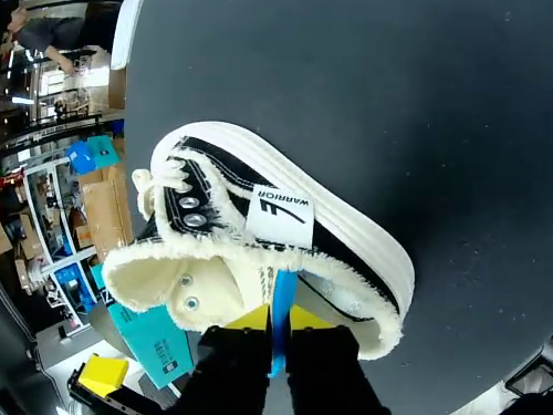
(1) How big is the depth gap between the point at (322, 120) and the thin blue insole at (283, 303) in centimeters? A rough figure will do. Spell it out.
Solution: four centimetres
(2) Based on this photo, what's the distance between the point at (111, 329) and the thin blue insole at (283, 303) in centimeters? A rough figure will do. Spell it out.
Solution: two hundred seventy-three centimetres
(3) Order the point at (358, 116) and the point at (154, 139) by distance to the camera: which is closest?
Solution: the point at (358, 116)
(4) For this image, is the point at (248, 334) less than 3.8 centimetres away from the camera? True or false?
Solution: false
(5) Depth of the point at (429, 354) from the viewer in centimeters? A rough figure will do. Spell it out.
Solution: thirteen centimetres
